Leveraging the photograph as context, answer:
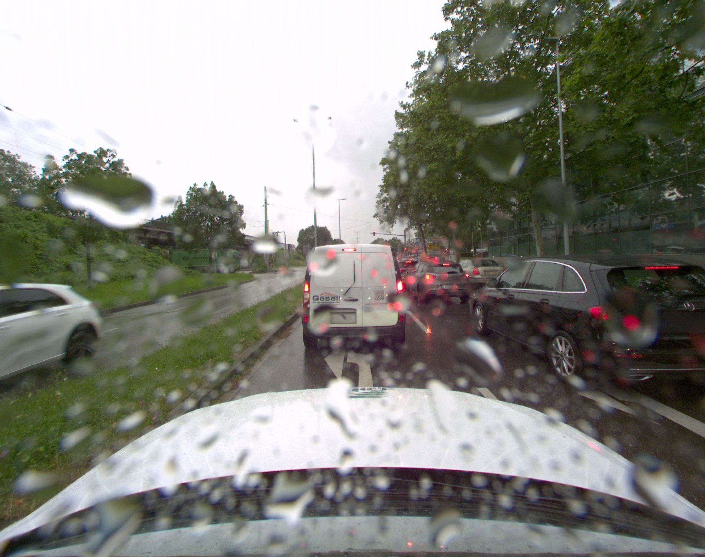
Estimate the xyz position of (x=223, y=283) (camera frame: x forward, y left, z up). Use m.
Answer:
(25.87, 9.56, -0.31)

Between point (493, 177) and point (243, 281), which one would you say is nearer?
point (493, 177)

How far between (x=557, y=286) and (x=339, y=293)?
121 inches

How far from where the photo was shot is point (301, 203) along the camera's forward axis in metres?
5.61

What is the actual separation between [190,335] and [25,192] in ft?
272

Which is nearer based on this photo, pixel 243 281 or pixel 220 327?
pixel 220 327

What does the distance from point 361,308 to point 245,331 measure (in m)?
2.25

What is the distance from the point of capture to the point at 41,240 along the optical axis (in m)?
24.2

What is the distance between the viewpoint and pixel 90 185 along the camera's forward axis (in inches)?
633

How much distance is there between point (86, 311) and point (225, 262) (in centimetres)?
5005

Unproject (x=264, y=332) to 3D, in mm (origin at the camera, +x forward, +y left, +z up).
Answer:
(6585, 1643, -978)

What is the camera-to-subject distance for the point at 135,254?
31753 millimetres

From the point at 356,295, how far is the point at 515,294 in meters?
2.45

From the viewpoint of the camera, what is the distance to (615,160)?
540 inches

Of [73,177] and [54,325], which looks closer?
[54,325]

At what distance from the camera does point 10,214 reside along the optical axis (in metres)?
25.5

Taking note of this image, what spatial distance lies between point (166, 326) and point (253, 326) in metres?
3.85

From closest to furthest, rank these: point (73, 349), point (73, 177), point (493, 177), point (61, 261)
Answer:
1. point (73, 349)
2. point (73, 177)
3. point (493, 177)
4. point (61, 261)

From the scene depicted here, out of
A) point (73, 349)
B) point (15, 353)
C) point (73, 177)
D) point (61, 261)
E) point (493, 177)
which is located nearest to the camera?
point (15, 353)

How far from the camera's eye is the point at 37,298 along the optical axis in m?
5.43

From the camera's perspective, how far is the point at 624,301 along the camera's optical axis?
3.69 m

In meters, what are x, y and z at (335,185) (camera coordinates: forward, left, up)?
(5.63, 0.27, 1.51)

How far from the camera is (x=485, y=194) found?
75.7 feet
